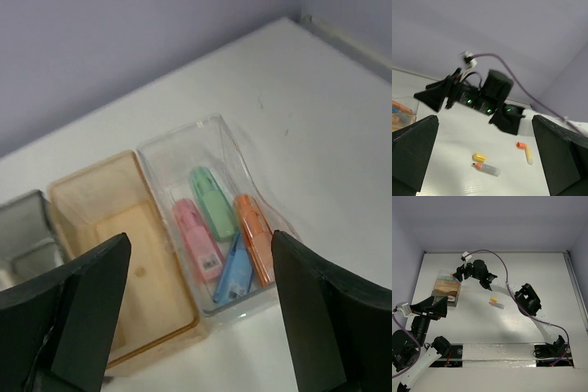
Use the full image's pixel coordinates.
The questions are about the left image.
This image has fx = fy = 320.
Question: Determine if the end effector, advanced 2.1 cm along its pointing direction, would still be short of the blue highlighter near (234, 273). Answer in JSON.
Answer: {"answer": true}

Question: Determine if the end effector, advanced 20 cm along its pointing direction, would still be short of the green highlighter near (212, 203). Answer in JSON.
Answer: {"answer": false}

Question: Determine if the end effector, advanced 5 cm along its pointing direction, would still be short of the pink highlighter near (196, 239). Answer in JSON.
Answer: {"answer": true}

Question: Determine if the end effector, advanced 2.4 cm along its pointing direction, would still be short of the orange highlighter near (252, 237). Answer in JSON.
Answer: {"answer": true}

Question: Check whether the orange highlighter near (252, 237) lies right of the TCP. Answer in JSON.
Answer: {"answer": true}

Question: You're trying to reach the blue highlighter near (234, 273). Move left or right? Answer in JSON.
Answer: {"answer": "right"}

